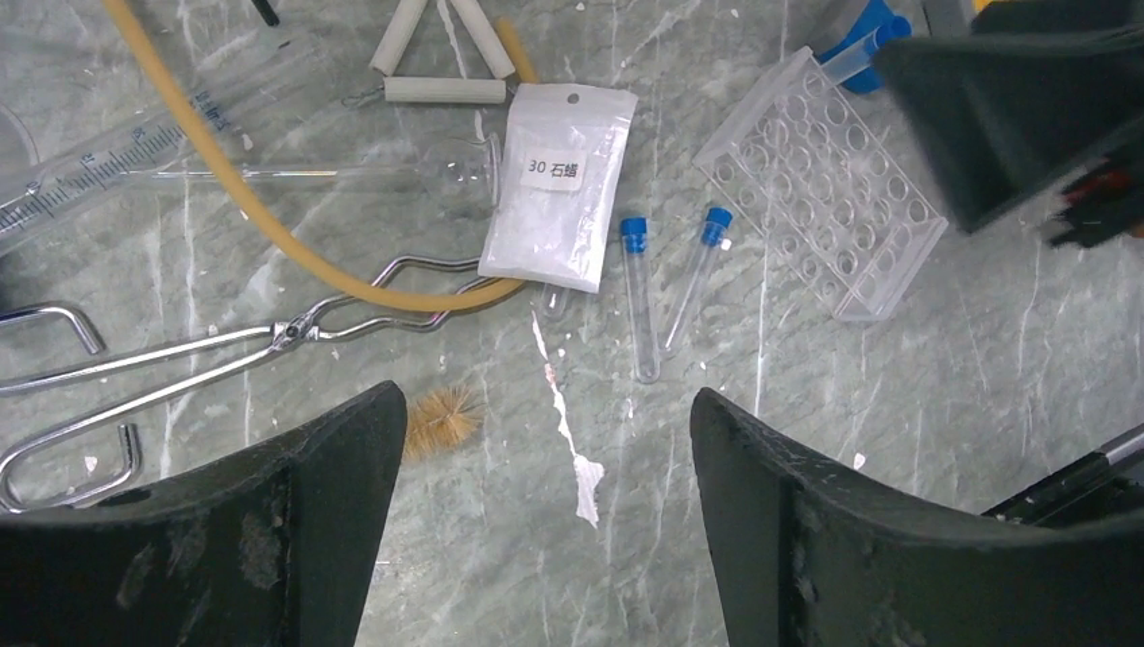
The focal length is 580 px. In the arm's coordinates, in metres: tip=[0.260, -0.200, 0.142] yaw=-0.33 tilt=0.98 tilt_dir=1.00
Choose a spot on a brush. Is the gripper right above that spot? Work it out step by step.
Brush: at (447, 414)
Where the gripper would land: (462, 375)
Gap right in the picture: about -0.009 m
Gap up in the picture: about -0.016 m
Picture right, in the arm's axes = (cos(yaw), sin(yaw)) = (cos(-0.33), sin(-0.33)) = (0.946, -0.324)
Picture up, in the arm's axes = (-sin(yaw), cos(yaw)) = (0.324, 0.946)
Move = gap right * picture right + gap up * picture up = -0.009 * (0.946, -0.324) + (-0.016) * (0.324, 0.946) = (-0.014, -0.012) m
Target = tip + move = (0.260, -0.200) + (-0.014, -0.012) = (0.246, -0.212) m
Distance to move = sqrt((-0.014)^2 + (-0.012)^2) = 0.018 m
Lined up (within 0.02 m)? 0.018 < 0.02, so yes
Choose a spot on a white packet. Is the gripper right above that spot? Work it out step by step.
White packet: at (569, 120)
Where the gripper would land: (462, 375)
Gap right in the picture: about 0.043 m
Gap up in the picture: about 0.118 m
Picture right, in the arm's axes = (cos(yaw), sin(yaw)) = (cos(-0.33), sin(-0.33)) = (0.946, -0.324)
Picture up, in the arm's axes = (-sin(yaw), cos(yaw)) = (0.324, 0.946)
Move = gap right * picture right + gap up * picture up = 0.043 * (0.946, -0.324) + 0.118 * (0.324, 0.946) = (0.079, 0.098) m
Target = tip + move = (0.260, -0.200) + (0.079, 0.098) = (0.339, -0.102) m
Distance to move = sqrt(0.079^2 + 0.098^2) = 0.126 m
Lined up (within 0.02 m)? 0.126 >= 0.02, so no
